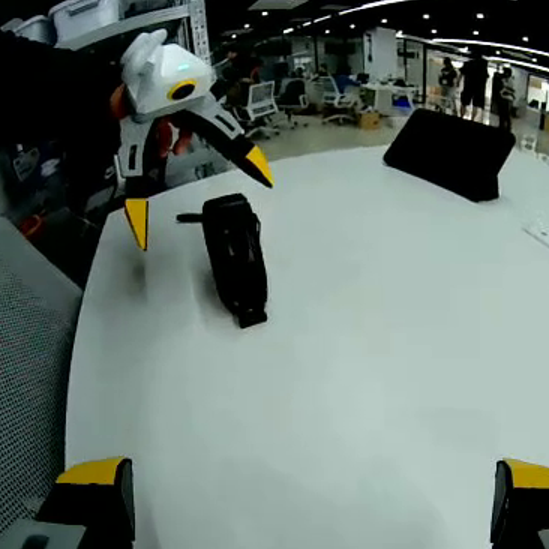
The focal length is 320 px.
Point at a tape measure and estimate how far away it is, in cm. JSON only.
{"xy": [233, 257], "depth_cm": 25.8}
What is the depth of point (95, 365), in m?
0.23
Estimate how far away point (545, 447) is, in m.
0.15
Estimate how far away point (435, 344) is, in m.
0.23
